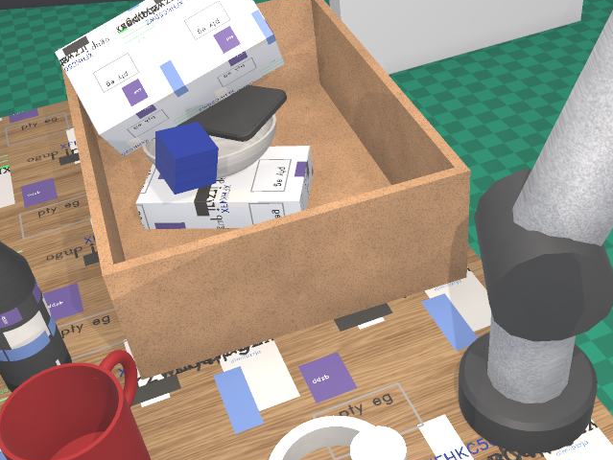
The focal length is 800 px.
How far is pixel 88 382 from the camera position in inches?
23.30

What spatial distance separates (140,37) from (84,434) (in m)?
0.369

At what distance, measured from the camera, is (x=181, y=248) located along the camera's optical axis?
611 millimetres

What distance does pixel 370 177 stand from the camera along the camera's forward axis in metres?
0.851

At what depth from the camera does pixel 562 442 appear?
56.8 cm

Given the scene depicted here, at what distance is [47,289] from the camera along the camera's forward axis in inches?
30.42

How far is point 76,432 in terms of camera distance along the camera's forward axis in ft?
2.048

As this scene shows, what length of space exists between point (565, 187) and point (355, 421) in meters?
0.241

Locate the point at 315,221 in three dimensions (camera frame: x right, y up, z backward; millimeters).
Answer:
(7, 6, -629)

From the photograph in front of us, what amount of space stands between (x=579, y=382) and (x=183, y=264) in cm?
30.8

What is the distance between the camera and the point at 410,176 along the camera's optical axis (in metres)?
0.771

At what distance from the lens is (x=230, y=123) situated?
78.7 cm

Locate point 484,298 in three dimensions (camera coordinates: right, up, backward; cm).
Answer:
(15.8, -6.1, -70.1)

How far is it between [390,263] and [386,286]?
1.02 inches

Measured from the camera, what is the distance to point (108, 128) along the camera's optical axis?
0.751m

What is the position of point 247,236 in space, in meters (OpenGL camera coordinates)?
(-0.046, -0.005, -0.616)
